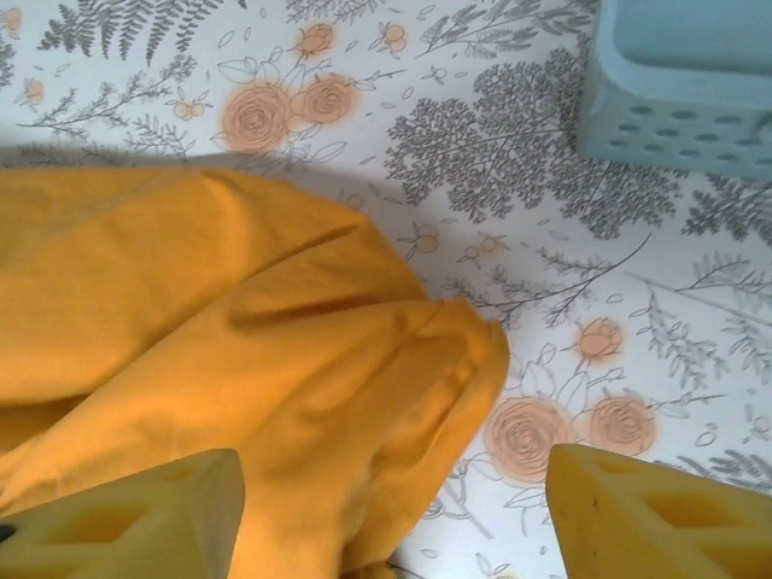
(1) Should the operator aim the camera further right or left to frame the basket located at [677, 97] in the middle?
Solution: Right
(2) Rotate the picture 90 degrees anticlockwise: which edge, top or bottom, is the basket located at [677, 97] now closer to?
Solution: Top
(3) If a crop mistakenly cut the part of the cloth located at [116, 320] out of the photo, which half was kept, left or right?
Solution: Right
